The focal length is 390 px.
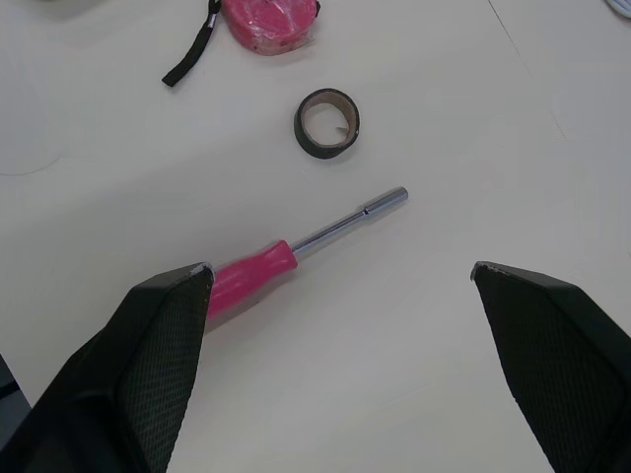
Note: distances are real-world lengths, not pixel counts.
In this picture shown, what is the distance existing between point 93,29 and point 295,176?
0.460 feet

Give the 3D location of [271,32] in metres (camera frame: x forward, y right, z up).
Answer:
(0.228, -0.026, 0.124)

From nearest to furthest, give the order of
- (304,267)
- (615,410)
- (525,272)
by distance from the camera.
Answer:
(615,410)
(525,272)
(304,267)

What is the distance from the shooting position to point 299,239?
231 millimetres

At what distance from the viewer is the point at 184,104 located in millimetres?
223

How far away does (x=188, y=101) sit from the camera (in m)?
0.224

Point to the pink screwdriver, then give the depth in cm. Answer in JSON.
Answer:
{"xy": [297, 250], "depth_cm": 22.5}

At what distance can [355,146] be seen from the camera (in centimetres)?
24.7

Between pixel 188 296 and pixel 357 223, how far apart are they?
6.60 inches

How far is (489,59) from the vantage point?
0.938 ft

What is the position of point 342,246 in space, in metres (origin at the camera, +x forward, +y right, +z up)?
(0.236, 0.016, -0.004)

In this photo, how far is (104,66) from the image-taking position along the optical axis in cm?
21.3

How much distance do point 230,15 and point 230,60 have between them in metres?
0.025

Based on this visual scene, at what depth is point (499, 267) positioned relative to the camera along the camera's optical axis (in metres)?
0.094

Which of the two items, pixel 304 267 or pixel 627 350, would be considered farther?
pixel 304 267

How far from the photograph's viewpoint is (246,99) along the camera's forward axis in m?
0.233

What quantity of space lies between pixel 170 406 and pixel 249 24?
22.1 cm

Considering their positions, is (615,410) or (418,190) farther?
(418,190)
